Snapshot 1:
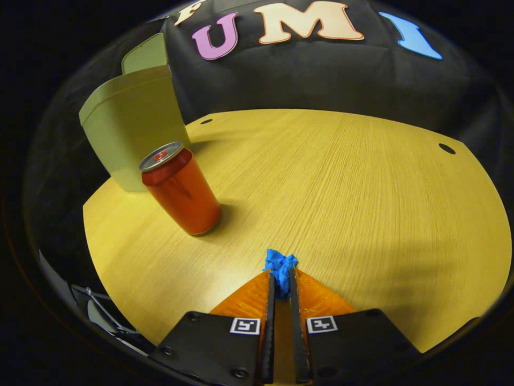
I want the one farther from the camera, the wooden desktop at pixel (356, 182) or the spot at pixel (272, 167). The spot at pixel (272, 167) is deeper.
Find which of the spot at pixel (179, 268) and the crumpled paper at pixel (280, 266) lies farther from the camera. Looks like the spot at pixel (179, 268).
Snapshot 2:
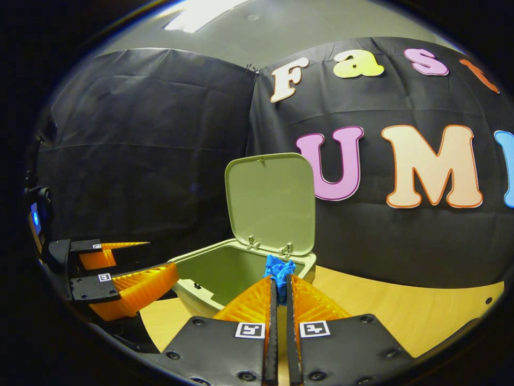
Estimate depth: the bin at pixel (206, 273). The camera is 0.322 m from the bin at pixel (206, 273).
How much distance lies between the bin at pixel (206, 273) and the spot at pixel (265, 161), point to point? I get 0.294 m.
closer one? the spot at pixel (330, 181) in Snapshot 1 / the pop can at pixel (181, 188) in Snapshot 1 Pretty sure it's the pop can at pixel (181, 188) in Snapshot 1.
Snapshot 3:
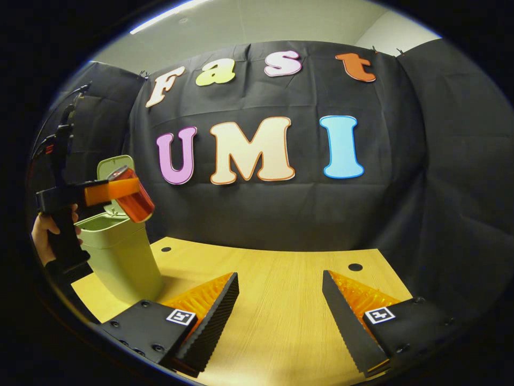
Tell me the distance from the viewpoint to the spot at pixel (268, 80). It's roughly 0.674 m from the lens.
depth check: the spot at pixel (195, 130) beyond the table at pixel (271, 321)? Yes
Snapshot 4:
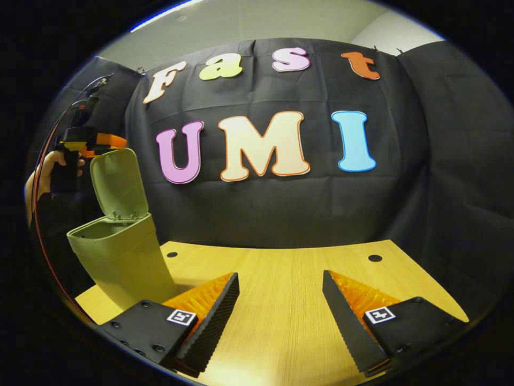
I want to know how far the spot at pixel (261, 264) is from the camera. Close to 0.592 m.
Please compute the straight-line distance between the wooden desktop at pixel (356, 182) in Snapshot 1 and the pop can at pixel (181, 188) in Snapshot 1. That's roughly 0.243 m.
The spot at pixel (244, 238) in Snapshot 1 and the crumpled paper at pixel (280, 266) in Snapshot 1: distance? Roughly 0.069 m in a straight line.
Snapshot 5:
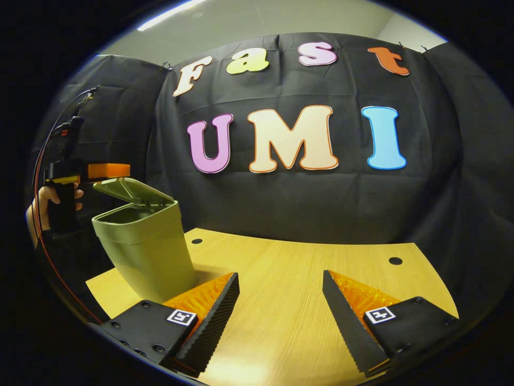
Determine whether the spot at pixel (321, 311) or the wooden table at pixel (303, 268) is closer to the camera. The spot at pixel (321, 311) is nearer the lens.
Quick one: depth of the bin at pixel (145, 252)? 0.283 m.
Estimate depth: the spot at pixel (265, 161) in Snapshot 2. The depth is 0.311 m.
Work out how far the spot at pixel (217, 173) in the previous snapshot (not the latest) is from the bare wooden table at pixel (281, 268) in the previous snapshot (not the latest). Around 0.513 m, point to point.
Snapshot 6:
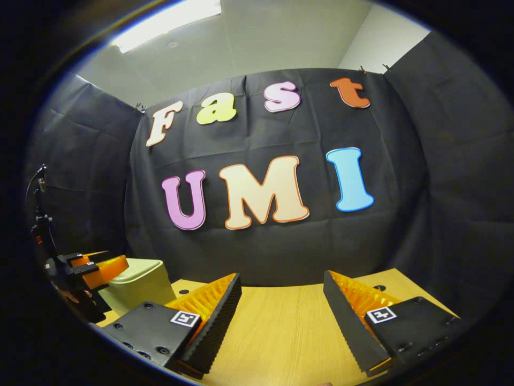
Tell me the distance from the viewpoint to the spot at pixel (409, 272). I'd say 0.506 m.
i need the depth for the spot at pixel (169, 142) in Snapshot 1 Looks like 0.345 m.
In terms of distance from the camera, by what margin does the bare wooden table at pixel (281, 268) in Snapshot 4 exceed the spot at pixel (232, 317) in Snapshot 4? The bare wooden table at pixel (281, 268) in Snapshot 4 is farther by 0.232 m.
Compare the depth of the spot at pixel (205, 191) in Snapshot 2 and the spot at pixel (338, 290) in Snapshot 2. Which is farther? The spot at pixel (205, 191) in Snapshot 2 lies farther out.
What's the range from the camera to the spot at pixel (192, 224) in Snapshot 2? It's 0.849 m away.
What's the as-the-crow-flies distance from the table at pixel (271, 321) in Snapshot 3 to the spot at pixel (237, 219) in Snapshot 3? I'd say 0.519 m.
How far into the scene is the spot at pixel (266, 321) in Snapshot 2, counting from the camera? I'd say 0.062 m.
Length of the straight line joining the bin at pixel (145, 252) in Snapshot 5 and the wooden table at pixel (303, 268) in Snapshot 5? ~0.485 m
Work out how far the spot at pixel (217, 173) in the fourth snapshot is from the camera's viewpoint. Close to 0.730 m.
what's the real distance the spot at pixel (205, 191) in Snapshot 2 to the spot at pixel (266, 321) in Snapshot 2 It's about 0.869 m.
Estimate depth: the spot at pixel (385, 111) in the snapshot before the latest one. The depth is 0.484 m.
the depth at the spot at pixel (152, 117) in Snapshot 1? I'd say 0.279 m.
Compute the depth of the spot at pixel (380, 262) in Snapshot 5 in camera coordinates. Approximately 0.453 m.
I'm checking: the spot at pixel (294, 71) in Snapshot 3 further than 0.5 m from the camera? Yes
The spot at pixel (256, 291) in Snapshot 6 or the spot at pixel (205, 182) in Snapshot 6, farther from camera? The spot at pixel (205, 182) in Snapshot 6 is deeper.
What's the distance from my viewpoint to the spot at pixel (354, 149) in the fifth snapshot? Estimated at 0.570 m.
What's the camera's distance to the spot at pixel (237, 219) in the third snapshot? Roughly 0.766 m.
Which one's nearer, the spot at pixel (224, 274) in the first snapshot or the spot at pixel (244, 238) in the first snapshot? That's the spot at pixel (224, 274) in the first snapshot.
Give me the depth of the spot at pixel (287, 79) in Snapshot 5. Close to 0.627 m.
